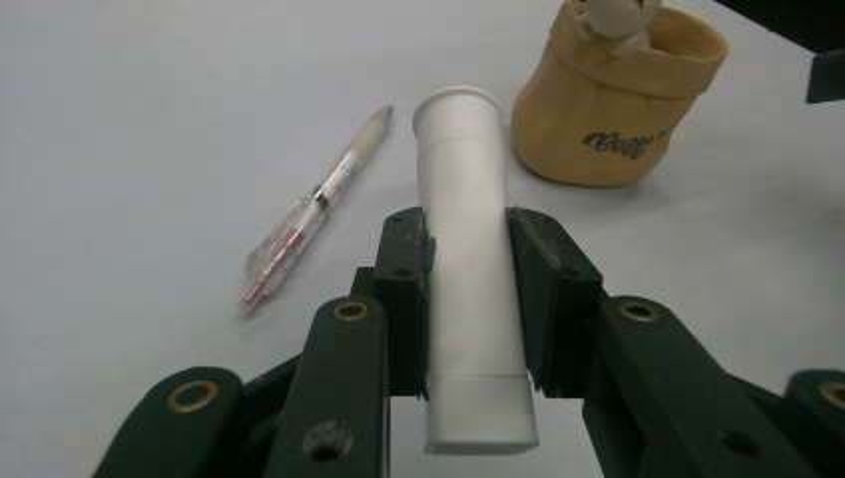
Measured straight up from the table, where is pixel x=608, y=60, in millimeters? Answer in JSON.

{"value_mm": 70}

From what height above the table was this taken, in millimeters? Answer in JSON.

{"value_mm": 144}

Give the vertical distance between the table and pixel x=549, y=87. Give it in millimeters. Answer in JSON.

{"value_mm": 46}

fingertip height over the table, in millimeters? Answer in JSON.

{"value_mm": 62}

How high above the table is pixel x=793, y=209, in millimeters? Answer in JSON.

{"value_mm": 0}

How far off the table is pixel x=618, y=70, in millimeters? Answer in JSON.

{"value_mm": 67}

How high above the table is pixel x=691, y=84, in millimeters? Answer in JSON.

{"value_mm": 66}

